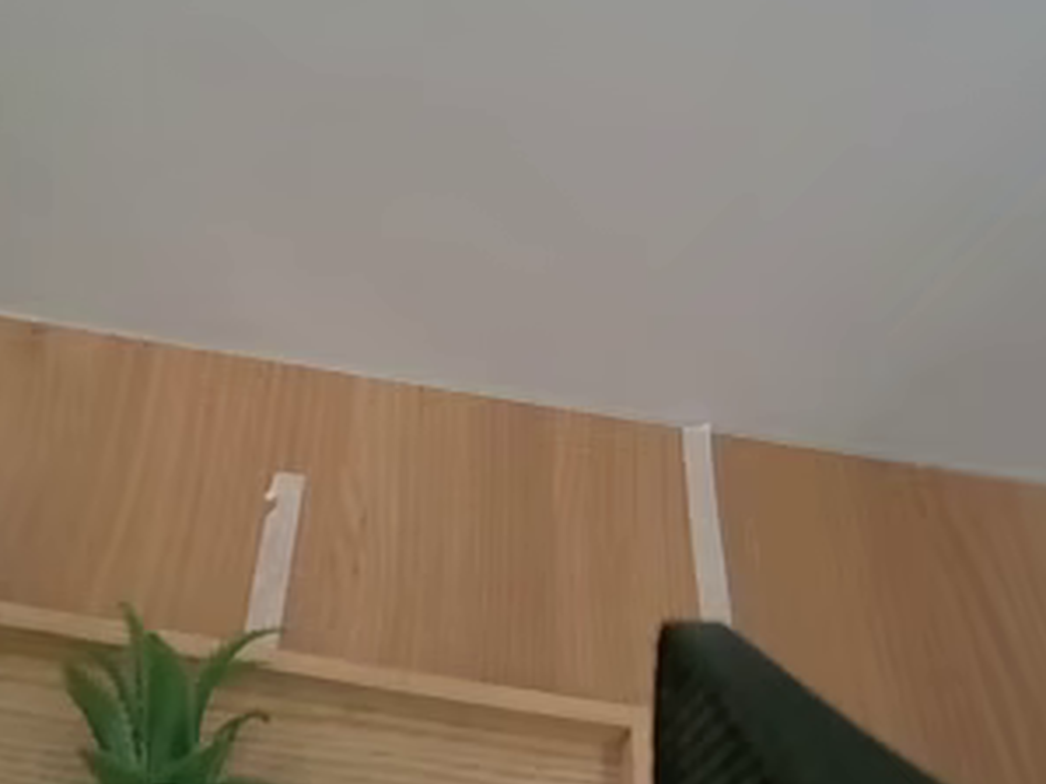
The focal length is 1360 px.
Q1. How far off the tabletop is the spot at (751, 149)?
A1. 5.4 inches

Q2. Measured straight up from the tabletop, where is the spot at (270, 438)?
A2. 0.0 inches

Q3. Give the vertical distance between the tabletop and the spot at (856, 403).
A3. 1.0 inches

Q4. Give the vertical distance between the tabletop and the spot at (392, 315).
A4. 1.3 inches

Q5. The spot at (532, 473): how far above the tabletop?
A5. 0.0 inches

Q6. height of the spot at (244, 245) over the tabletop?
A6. 2.2 inches

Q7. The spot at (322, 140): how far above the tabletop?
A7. 4.4 inches

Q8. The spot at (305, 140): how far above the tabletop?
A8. 4.3 inches

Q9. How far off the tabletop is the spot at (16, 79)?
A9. 4.6 inches

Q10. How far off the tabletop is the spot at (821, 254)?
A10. 3.9 inches

